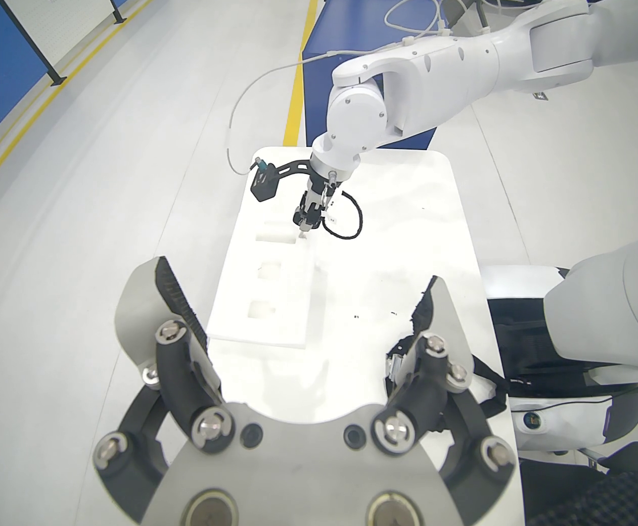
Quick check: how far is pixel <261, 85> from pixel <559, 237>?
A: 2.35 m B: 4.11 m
A: 2.35 m

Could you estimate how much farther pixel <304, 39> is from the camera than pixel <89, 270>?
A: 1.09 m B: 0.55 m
A: 1.09 m

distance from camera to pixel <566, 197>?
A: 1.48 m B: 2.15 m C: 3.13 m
A: 1.48 m

